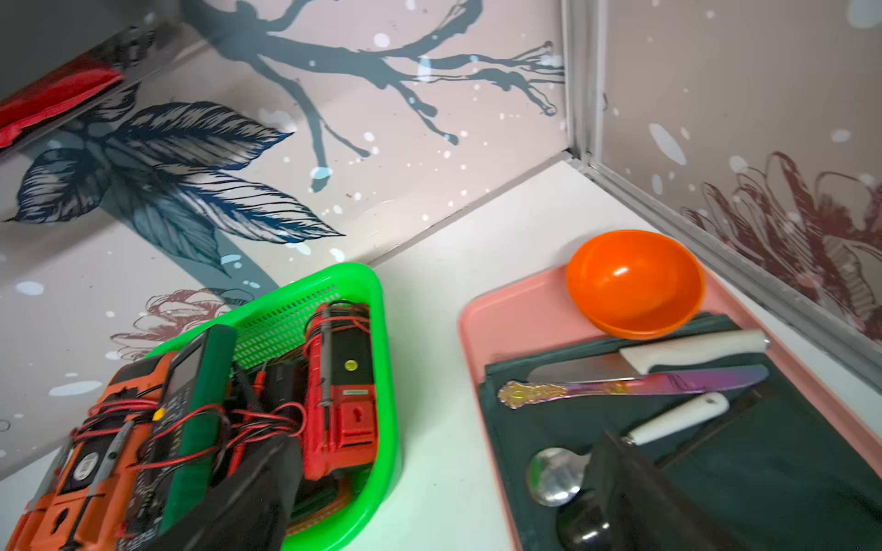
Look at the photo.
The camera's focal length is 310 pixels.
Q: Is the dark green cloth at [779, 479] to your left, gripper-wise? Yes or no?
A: no
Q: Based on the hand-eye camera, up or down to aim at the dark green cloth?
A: down
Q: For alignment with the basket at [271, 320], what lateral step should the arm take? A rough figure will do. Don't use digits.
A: nine inches to the left
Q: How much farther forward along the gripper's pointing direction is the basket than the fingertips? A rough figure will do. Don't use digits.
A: eleven inches
